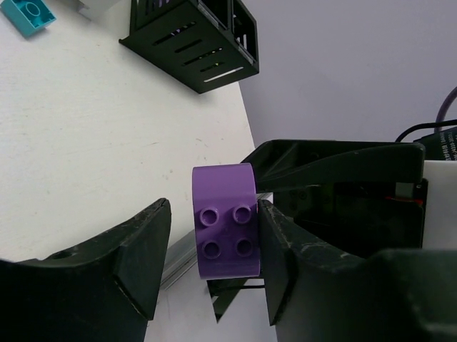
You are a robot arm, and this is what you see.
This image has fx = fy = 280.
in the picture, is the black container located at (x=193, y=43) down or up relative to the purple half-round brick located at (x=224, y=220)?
Up.
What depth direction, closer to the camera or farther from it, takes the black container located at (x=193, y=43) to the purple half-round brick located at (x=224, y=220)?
Closer.
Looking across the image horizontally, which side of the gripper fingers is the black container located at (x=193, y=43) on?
Left.
